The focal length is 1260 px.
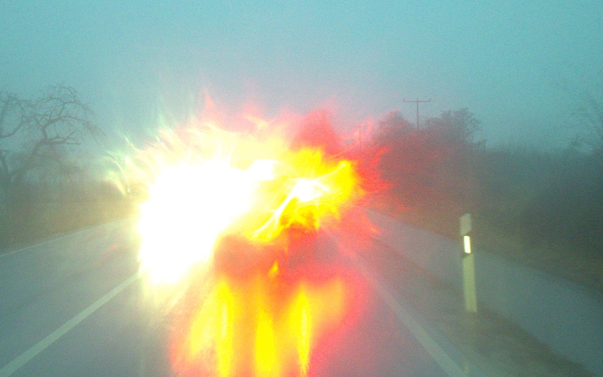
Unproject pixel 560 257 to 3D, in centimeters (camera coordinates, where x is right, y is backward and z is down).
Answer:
(503, -2445, 134)

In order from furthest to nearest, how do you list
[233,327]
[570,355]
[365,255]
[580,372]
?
[365,255], [233,327], [570,355], [580,372]

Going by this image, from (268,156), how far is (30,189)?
91.7ft

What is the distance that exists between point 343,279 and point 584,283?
3.83 metres

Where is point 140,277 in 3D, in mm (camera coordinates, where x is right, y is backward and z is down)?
(-2253, -17556, 1232)

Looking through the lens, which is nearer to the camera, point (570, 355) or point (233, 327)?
point (570, 355)

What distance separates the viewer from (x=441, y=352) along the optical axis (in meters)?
10.7

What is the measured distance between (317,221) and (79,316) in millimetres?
7985

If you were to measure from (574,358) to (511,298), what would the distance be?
5107 millimetres

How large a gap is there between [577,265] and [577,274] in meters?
2.45

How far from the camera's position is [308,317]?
2035cm

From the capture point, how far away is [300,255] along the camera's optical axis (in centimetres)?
2039

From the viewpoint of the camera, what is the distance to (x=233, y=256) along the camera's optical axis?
20.3 metres

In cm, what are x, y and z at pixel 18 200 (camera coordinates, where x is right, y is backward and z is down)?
(-1038, -4609, 45)

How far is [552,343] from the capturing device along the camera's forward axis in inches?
474

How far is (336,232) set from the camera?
20377 mm

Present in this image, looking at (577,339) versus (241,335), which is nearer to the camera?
(577,339)

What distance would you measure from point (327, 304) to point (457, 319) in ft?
22.5

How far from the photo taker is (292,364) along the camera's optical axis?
20234 mm

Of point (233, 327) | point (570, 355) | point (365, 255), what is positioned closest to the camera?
point (570, 355)

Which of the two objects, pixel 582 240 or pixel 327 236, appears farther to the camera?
pixel 582 240

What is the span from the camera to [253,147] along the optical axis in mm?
20533

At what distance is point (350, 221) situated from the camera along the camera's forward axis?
20.4 meters
